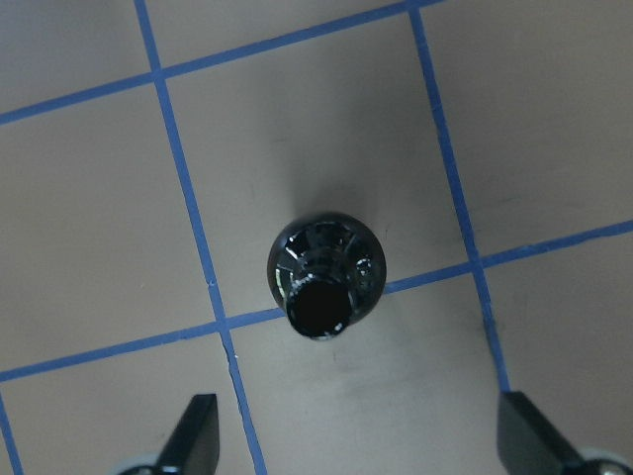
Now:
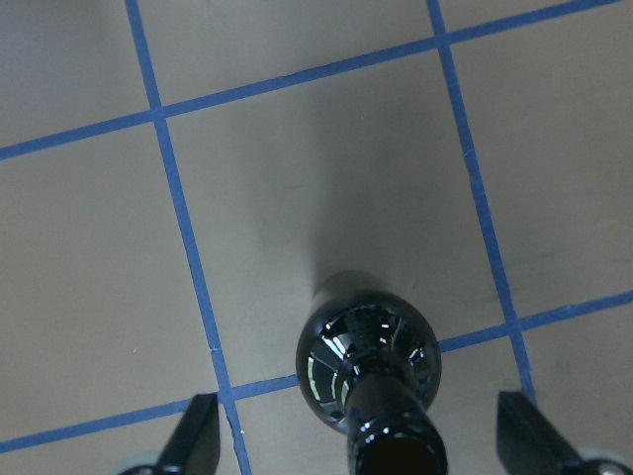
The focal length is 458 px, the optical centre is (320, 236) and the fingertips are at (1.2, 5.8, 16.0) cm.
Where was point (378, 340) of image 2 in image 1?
[331, 248]
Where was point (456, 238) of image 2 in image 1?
[425, 185]
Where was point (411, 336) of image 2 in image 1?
[361, 249]
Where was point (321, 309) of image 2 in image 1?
[288, 227]
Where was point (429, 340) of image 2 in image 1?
[377, 256]
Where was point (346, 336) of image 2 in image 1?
[306, 246]
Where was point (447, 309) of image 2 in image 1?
[416, 249]
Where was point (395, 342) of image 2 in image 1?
[347, 251]
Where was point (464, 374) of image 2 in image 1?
[432, 306]
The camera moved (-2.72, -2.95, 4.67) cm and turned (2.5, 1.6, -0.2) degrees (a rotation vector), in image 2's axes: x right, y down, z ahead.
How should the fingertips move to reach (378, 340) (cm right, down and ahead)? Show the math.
Match in image 1: (331, 248)
Lens distortion: small
Without the rotation = (331, 248) rotated by (-2.5, -1.6, 0.2) degrees = (318, 268)
Disparity in y = 268 - 340 = -72 px
Pixels from centre = 268 - 236 = 32 px
Depth = (focal length × move down - pixels from centre × move ahead) / disparity = (458 × (-2.95) - 32 × 4.67) / (-72) = (-1351.1 - 149.44) / (-72) = -1500.54 / (-72) = 20.8 cm
Right of the camera = (x - centre x) × depth / focal length = (378 - 320) × 20.8 / 458 = 2.6 cm
Down from the camera = (y - centre y) × depth / focal length = (340 - 236) × 20.8 / 458 = 4.7 cm
From the fingertips = (right, down, depth) - fingertips = (2.6, 4.7, 20.8) - (1.2, 5.8, 16.0) = (1.4, -1.1, 4.8) cm
Between the fingers? no
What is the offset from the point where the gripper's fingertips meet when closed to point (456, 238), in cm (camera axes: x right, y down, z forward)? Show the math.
Match in image 1: (425, 185)
Lens distortion: small
Without the rotation = (425, 185) rotated by (-2.5, -1.6, 0.2) degrees = (411, 206)
Disparity in x = 411 - 456 = -45 px
Pixels from centre = 411 - 320 = 91 px
Depth = (focal length × move right - pixels from centre × move ahead) / disparity = (458 × (-2.72) - 91 × 4.67) / (-45) = (-1245.76 - 424.97) / (-45) = -1670.73 / (-45) = 37.1 cm
Right of the camera = (x - centre x) × depth / focal length = (456 - 320) × 37.1 / 458 = 11.0 cm
Down from the camera = (y - centre y) × depth / focal length = (238 - 236) × 37.1 / 458 = 0.2 cm
From the fingertips = (right, down, depth) - fingertips = (11.0, 0.2, 37.1) - (1.2, 5.8, 16.0) = (9.8, -5.6, 21.1) cm
Between the fingers? no
